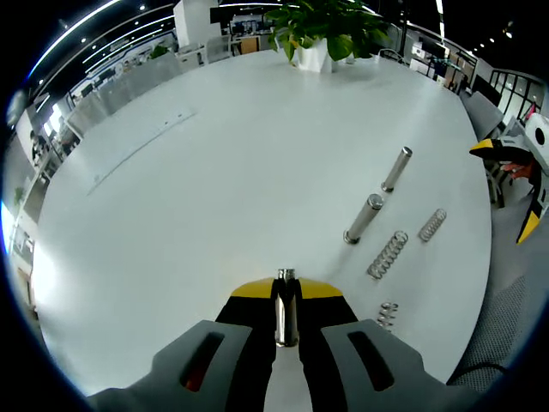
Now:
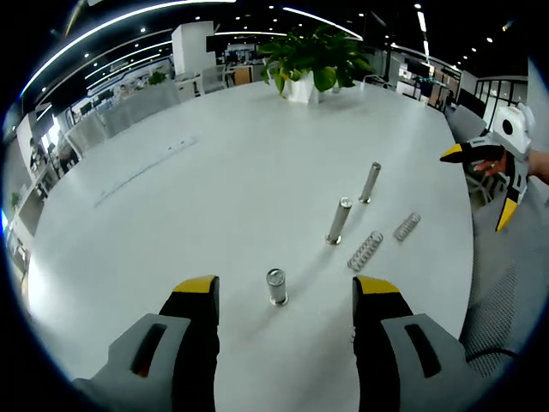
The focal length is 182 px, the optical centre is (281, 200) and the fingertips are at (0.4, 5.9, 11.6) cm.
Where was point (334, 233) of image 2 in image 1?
[354, 232]
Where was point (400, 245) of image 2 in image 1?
[424, 246]
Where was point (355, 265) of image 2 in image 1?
[376, 272]
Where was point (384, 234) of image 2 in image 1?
[409, 234]
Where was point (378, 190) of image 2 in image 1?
[402, 178]
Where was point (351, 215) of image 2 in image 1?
[378, 214]
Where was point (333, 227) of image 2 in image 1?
[354, 225]
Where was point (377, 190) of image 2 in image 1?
[401, 177]
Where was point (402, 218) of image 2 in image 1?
[428, 215]
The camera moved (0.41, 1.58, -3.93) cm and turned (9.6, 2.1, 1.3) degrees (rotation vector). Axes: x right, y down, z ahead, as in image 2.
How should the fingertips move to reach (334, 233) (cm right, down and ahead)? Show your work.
Match in image 1: (354, 232)
Lens distortion: small
With the camera's turn undone = (354, 232) rotated by (-9.6, -2.1, -1.3) degrees = (350, 262)
Disparity in y = 262 - 233 = 29 px
Pixels from centre = 262 - 200 = 62 px
Depth = (focal length × move down - pixels from centre × move ahead) / disparity = (182 × 1.58 - 62 × (-3.93)) / 29 = (287.56 - (-243.66)) / 29 = 531.22 / 29 = 18.3 cm
Right of the camera ≈ 5.5 cm
Down from the camera ≈ 3.5 cm
Offset = (right, down, depth) - fingertips = (5.5, 3.5, 18.3) - (0.4, 5.9, 11.6) = (5.1, -2.4, 6.7) cm
Is that point where the fingertips would close? no
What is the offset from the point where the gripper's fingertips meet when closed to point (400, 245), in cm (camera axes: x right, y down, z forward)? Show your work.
Match in image 1: (424, 246)
Lens distortion: too large to triangulate
Depth by eye ≈ 17.8 cm
Right of the camera ≈ 14.0 cm
Down from the camera ≈ 5.3 cm
Offset = (right, down, depth) - fingertips = (14.0, 5.3, 17.8) - (0.4, 5.9, 11.6) = (13.6, -0.6, 6.2) cm
Is that point where the fingertips would close? no
